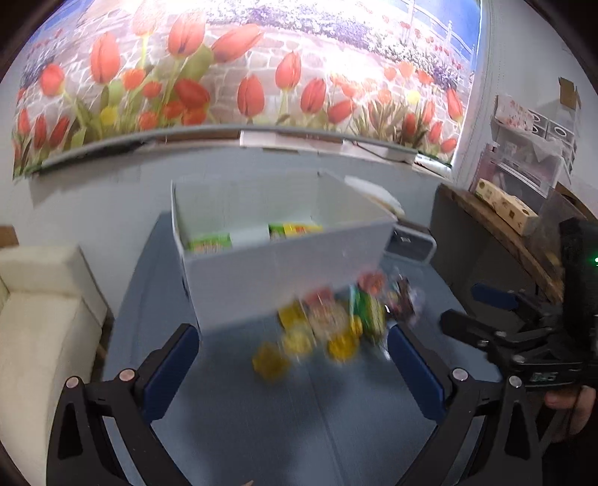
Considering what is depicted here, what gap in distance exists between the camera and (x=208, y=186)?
0.347m

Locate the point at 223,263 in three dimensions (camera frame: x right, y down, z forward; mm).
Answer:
(-66, 4, 205)

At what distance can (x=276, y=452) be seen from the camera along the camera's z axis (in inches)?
6.38

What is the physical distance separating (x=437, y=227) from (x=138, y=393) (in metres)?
0.995

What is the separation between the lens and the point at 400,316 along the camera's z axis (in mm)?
302

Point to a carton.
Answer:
(505,209)

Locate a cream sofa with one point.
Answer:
(41,310)

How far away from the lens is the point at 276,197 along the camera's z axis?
1.404 ft

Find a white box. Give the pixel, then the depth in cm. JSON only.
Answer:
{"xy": [284, 276], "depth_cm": 26.2}

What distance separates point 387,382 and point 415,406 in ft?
0.170

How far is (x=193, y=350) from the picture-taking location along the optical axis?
0.324 feet

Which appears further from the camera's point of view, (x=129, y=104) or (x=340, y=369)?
(x=129, y=104)

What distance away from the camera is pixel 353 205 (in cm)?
38.5

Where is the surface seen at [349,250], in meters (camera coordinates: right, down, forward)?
(0.070, -0.011, 0.294)

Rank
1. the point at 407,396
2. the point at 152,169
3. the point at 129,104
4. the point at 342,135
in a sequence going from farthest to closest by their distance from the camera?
the point at 342,135 > the point at 152,169 > the point at 129,104 > the point at 407,396

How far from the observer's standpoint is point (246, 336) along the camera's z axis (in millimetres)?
264

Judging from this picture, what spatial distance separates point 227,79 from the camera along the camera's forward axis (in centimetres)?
35.9

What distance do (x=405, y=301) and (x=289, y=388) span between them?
0.224 m

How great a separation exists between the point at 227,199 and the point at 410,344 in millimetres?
365

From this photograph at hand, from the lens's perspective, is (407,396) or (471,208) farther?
(471,208)
